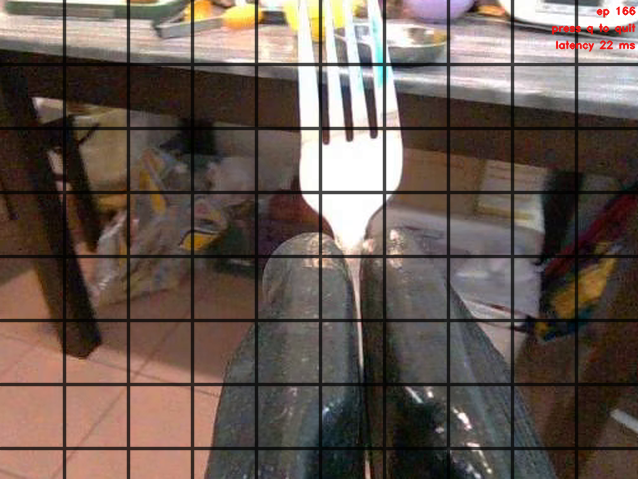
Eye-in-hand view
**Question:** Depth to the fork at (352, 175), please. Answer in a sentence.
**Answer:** The camera is 11.6 cm from the fork at (352, 175).

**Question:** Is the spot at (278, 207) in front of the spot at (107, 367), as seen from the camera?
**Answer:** no

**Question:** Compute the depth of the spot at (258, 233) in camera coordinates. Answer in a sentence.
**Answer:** It's about 137.1 cm away.

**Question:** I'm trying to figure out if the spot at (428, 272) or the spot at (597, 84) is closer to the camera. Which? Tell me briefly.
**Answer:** the spot at (428, 272)

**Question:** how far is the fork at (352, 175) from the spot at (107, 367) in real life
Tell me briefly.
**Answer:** Looks like 117.0 cm.

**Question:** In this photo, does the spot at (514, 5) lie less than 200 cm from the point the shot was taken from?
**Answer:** yes

